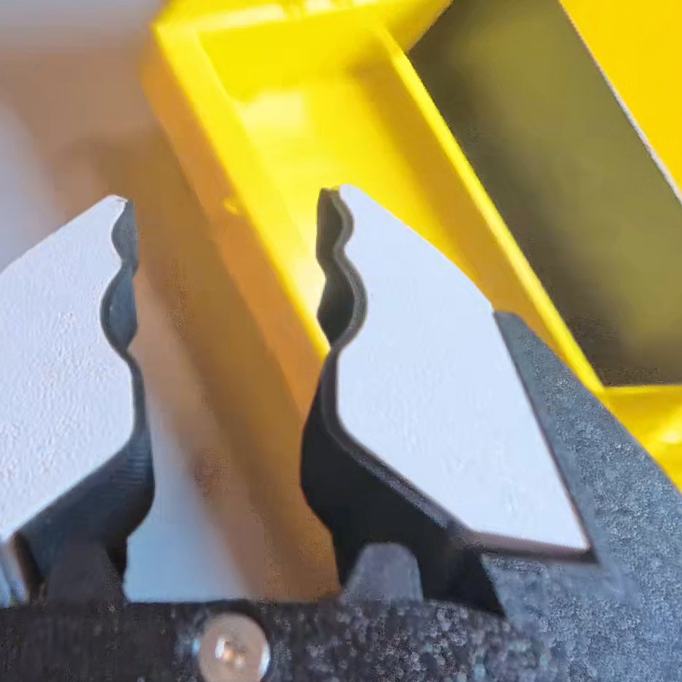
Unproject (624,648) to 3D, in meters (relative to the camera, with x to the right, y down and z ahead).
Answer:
(0.024, 0.026, 0.065)

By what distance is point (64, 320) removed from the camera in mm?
85

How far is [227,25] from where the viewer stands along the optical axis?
7.06 inches

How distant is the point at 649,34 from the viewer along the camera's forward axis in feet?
1.065

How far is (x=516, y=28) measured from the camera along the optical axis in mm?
246

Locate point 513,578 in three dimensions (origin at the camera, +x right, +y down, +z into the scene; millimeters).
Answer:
(15, 22, 68)

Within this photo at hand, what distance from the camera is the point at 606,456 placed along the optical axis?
81mm

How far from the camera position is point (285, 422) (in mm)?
223

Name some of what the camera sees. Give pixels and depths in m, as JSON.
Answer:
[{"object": "black divider", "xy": [579, 182], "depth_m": 0.260}, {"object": "yellow bin", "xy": [672, 69], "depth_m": 0.327}]

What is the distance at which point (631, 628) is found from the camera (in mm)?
66

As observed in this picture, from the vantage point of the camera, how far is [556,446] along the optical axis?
0.081 meters
